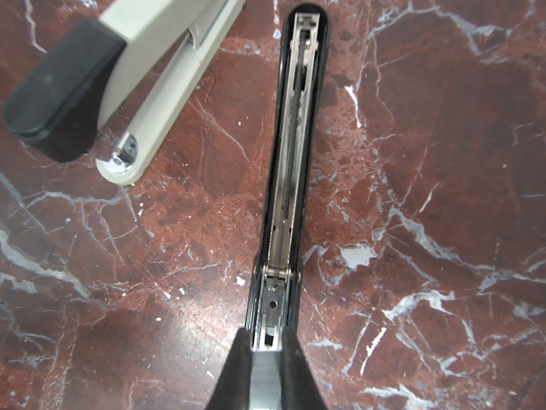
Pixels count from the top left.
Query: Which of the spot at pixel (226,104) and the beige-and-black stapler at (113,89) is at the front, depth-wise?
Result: the beige-and-black stapler at (113,89)
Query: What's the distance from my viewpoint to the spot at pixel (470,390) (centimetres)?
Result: about 14.3 centimetres
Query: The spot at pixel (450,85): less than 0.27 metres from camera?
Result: yes
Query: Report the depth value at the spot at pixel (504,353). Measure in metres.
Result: about 0.143 metres
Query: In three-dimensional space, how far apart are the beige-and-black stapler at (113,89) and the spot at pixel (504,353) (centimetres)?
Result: about 26.0 centimetres
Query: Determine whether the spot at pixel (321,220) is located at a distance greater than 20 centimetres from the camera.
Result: no
